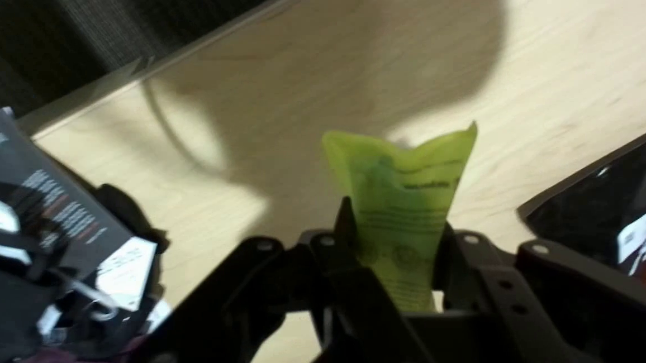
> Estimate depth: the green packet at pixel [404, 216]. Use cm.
Estimated at 14.0 centimeters.
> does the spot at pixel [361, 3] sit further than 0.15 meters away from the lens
yes
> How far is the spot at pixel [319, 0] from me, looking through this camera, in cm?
It's roughly 26.6 centimeters from the lens.
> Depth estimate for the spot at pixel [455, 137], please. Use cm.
The depth is 13.8 centimeters.
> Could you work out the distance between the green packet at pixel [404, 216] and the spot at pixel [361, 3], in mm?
About 185 millimeters apart.
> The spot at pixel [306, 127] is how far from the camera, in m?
0.311 meters or so.
